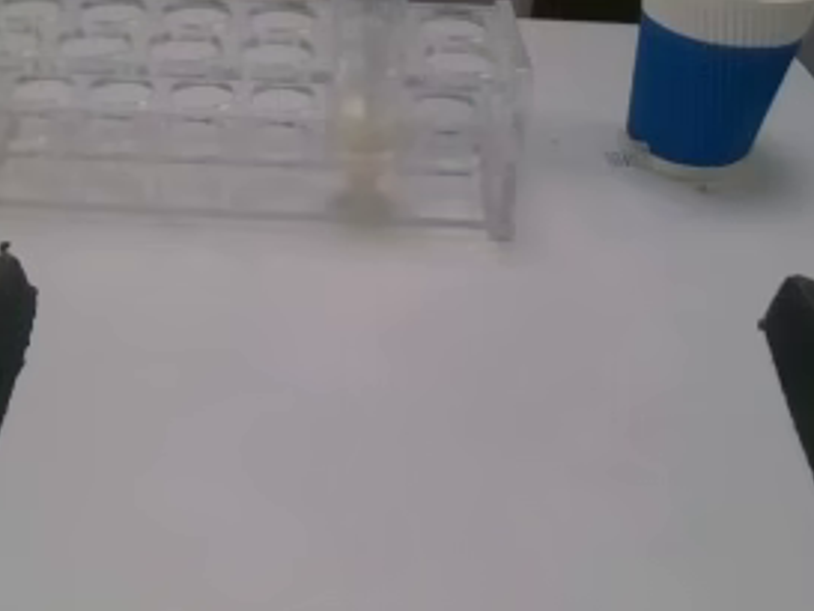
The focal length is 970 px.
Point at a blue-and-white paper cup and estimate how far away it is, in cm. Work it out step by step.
Pixel: (726, 22)
Edge pixels: (639, 47), (787, 66)
Apparent size = √((787 - 639)² + (66 - 47)²) = 149 px
Physical size ≈ 6.3 cm
Depth = focal length · physical size / apparent size = 970 · 6.3 / 149 = 41.0 cm
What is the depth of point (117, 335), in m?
0.358
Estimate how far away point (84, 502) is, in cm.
29.8
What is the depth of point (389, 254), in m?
0.403
